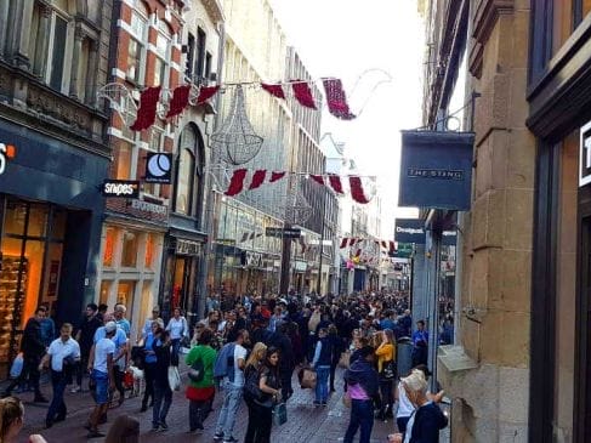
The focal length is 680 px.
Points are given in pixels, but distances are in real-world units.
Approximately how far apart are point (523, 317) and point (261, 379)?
4.44 metres

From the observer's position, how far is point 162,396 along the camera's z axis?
11.4 metres

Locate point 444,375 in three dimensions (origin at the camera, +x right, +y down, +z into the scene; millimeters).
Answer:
(1410, 1455, 6395)

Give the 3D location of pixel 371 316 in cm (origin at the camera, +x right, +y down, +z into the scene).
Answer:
(250, 310, 2218)

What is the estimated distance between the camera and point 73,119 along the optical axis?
16686mm

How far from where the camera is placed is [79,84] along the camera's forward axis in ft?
56.3

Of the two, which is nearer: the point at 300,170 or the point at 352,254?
the point at 300,170

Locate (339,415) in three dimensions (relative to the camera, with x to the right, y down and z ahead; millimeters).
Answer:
(857, 3800, 13274)

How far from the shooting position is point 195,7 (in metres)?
25.5

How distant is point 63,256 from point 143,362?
6.98 metres

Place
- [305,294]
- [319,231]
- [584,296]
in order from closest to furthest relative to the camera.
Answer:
1. [584,296]
2. [305,294]
3. [319,231]

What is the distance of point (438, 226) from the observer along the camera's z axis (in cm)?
1511

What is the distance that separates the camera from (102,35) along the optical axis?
702 inches

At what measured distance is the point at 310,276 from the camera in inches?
2350

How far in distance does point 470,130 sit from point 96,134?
1213 centimetres

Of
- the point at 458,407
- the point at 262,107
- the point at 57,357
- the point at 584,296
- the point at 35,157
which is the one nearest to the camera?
the point at 584,296

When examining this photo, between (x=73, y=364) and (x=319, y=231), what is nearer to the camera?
(x=73, y=364)

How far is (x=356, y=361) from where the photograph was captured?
32.0 ft

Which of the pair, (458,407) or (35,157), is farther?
(35,157)

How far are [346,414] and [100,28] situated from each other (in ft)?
37.8

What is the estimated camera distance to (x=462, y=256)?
8631 millimetres

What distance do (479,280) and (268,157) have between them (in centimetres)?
3454

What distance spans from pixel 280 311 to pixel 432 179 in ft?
34.4
